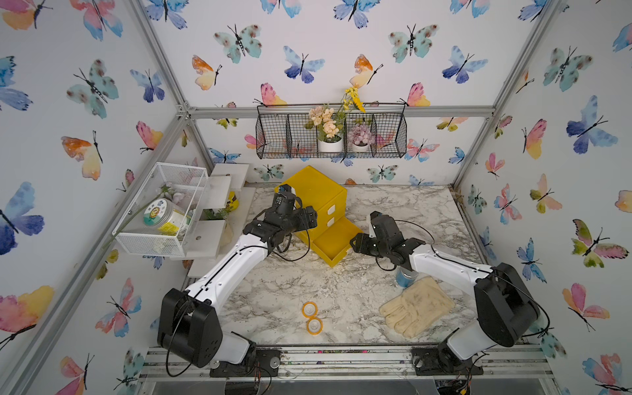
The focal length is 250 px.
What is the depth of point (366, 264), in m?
0.970
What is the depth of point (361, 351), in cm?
78.2
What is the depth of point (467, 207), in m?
1.198
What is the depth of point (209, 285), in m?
0.454
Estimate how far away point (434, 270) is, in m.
0.570
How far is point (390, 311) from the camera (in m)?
0.849
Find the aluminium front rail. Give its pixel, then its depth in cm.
(381, 361), 76.9 cm
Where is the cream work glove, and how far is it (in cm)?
(408, 312), 84.7 cm
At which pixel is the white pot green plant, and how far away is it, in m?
(207, 214), 0.966 m
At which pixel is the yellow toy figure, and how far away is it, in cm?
(232, 202), 107.9 cm
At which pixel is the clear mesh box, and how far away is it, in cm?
(178, 192), 76.2 cm
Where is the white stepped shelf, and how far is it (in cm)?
(224, 215), 95.8 cm
